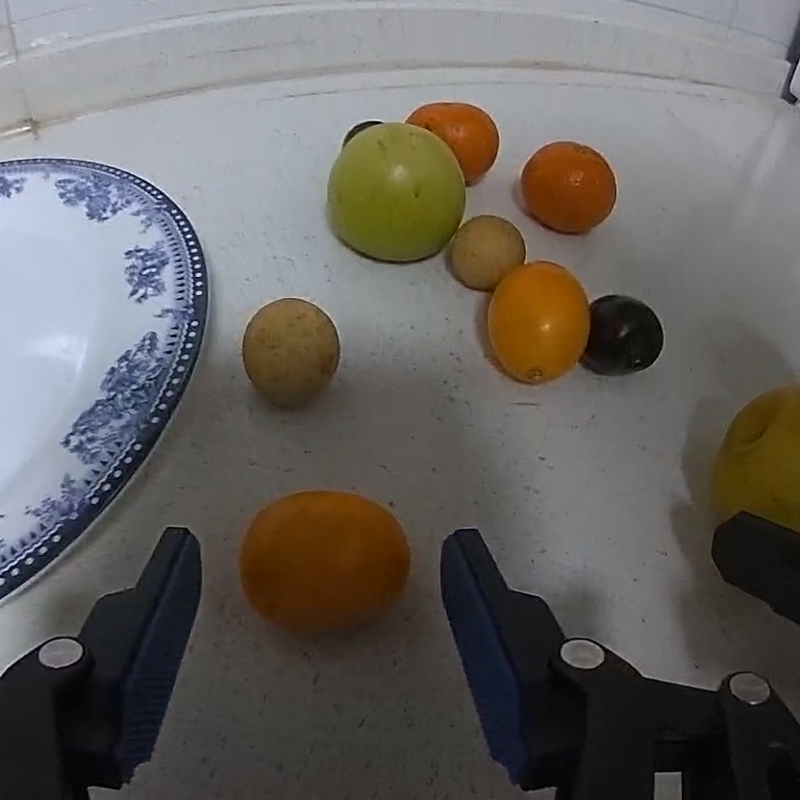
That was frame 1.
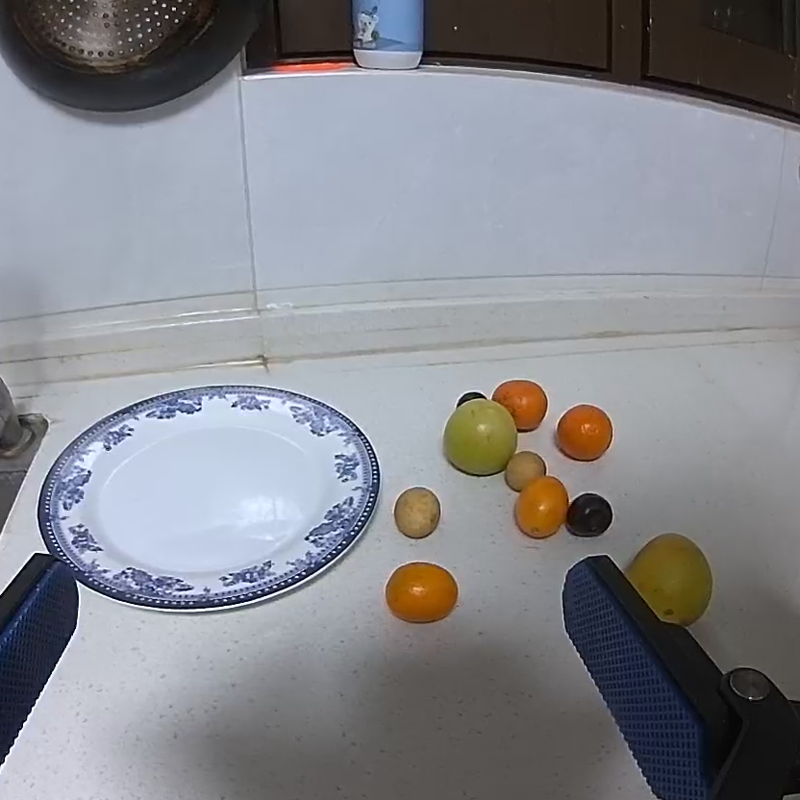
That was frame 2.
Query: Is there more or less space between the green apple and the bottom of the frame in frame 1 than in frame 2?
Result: more
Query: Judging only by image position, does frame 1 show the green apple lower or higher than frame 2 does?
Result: higher
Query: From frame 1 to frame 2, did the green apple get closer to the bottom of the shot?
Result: yes
